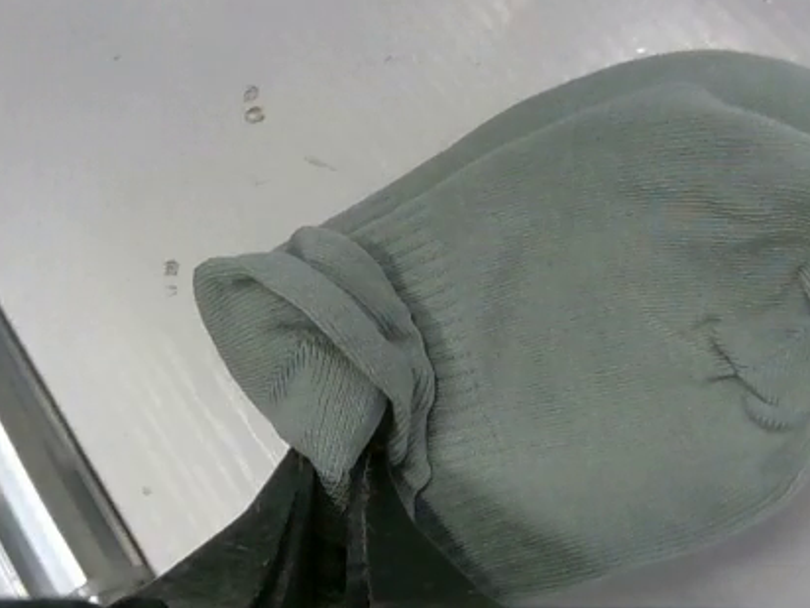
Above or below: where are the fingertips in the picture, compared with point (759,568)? Above
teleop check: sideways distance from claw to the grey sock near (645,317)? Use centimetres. 5.2 cm right
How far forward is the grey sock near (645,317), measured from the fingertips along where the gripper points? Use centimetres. About 0.9 cm
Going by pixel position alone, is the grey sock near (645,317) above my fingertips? Yes
